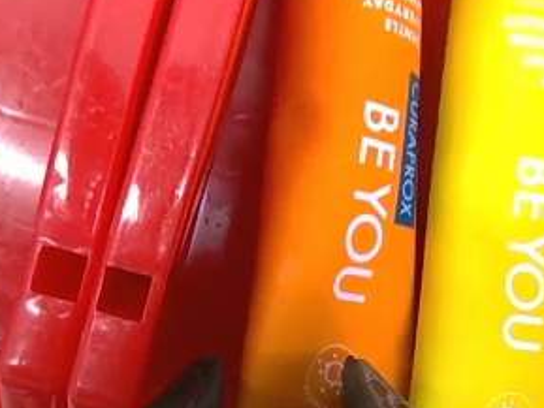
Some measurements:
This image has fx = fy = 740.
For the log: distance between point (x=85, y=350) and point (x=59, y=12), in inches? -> About 4.1 inches.
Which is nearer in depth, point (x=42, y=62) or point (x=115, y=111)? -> Point (x=115, y=111).
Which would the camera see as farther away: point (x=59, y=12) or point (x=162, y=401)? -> Point (x=59, y=12).
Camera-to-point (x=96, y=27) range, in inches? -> About 4.3 inches.
